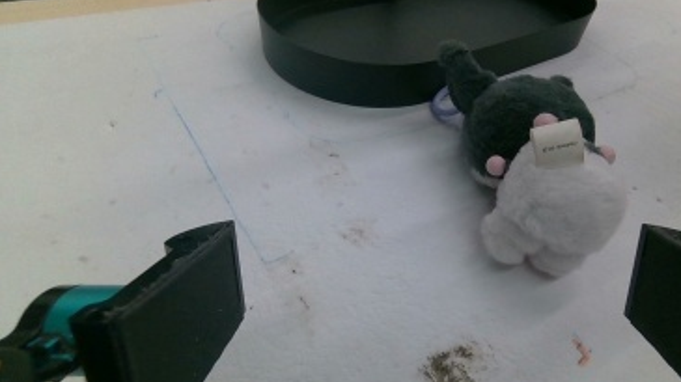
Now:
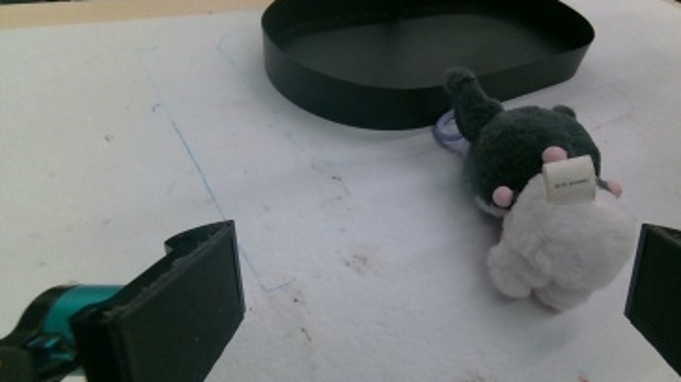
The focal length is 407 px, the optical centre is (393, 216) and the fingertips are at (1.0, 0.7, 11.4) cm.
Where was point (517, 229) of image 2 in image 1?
[508, 196]
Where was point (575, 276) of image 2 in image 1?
[566, 240]
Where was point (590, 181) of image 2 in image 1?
[578, 144]
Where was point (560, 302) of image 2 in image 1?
[554, 268]
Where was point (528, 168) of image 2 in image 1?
[520, 136]
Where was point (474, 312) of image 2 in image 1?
[469, 279]
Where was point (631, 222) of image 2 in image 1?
[623, 186]
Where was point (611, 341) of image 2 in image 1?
[606, 306]
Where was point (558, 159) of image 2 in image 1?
[545, 123]
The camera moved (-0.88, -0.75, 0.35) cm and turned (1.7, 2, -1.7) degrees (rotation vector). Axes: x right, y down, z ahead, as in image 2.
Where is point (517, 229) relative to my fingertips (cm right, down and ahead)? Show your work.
Match in image 1: (508, 196)
Lens distortion: small
With the camera's turn undone = (508, 196) rotated by (-1.7, -2, 1.7) degrees = (493, 211)
Parallax in x = 493 - 517 = -24 px
Pixels from centre = 493 - 393 = 100 px
Depth = (focal length * move right - pixels from centre * move ahead) / parallax = (407 * (-0.88) - 100 * 0.35) / (-24) = (-358.16 - 35) / (-24) = -393.16 / (-24) = 16.4 cm
Right of the camera = (x - centre x) * depth / focal length = (517 - 393) * 16.4 / 407 = 5.0 cm
Down from the camera = (y - centre y) * depth / focal length = (229 - 216) * 16.4 / 407 = 0.5 cm
Offset = (right, down, depth) - fingertips = (5.0, 0.5, 16.4) - (1.0, 0.7, 11.4) = (4.0, -0.2, 5.0) cm
Is that point where the fingertips would close? no
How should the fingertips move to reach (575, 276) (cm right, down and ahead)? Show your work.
Match in image 1: (566, 240)
Lens distortion: small
With the camera's turn undone = (566, 240) rotated by (-1.7, -2, 1.7) degrees = (549, 257)
Parallax in x = 549 - 575 = -26 px
Pixels from centre = 549 - 393 = 156 px
Depth = (focal length * move right - pixels from centre * move ahead) / parallax = (407 * (-0.88) - 156 * 0.35) / (-26) = (-358.16 - 54.6) / (-26) = -412.76 / (-26) = 15.9 cm
Right of the camera = (x - centre x) * depth / focal length = (575 - 393) * 15.9 / 407 = 7.1 cm
Down from the camera = (y - centre y) * depth / focal length = (276 - 216) * 15.9 / 407 = 2.3 cm
Offset = (right, down, depth) - fingertips = (7.1, 2.3, 15.9) - (1.0, 0.7, 11.4) = (6.1, 1.6, 4.5) cm
Is that point where the fingertips would close? no
